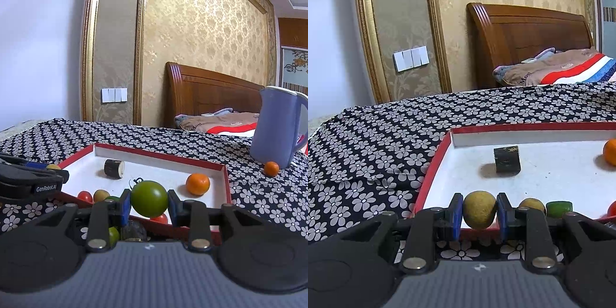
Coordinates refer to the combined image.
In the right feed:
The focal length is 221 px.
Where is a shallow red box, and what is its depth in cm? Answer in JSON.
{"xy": [434, 167], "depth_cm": 28.8}
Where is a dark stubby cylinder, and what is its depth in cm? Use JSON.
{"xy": [507, 160], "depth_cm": 29.0}
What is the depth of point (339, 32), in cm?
73.6
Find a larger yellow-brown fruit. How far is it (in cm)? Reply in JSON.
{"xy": [479, 210], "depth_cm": 13.4}
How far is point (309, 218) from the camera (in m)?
0.25
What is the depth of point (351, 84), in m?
0.86
